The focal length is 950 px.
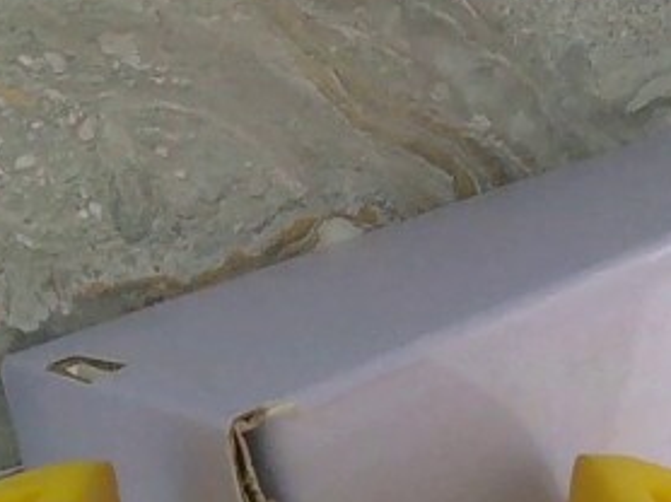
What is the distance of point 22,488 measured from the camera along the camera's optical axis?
0.085 metres

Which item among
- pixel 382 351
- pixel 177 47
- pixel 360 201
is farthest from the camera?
pixel 360 201

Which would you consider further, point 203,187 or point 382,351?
point 203,187

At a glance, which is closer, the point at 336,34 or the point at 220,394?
the point at 220,394

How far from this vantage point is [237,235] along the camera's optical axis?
232 mm

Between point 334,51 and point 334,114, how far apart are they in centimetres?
1.7

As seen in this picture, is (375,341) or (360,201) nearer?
(375,341)

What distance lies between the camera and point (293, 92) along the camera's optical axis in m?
0.239

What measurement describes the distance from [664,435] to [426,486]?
3.4 cm

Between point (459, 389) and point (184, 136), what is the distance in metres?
0.145

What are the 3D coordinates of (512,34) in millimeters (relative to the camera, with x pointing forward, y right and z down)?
(272, 52, -63)

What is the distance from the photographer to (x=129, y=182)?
220 millimetres

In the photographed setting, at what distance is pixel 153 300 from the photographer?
22.2 cm

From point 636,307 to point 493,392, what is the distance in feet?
0.078

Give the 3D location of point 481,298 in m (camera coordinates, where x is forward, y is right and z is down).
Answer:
(0.108, 0.016, 0.005)

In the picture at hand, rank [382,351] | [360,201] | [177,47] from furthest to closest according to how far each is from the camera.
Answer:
[360,201] > [177,47] > [382,351]

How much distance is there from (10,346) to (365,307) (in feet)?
0.368

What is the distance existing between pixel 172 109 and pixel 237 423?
0.151 metres

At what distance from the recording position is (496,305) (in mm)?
103

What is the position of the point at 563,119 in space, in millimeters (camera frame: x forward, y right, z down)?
(279, 68, -39)

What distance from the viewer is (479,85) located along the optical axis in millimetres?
266

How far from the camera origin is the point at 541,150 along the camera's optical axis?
0.276 metres

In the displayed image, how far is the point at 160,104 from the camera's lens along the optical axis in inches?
8.79
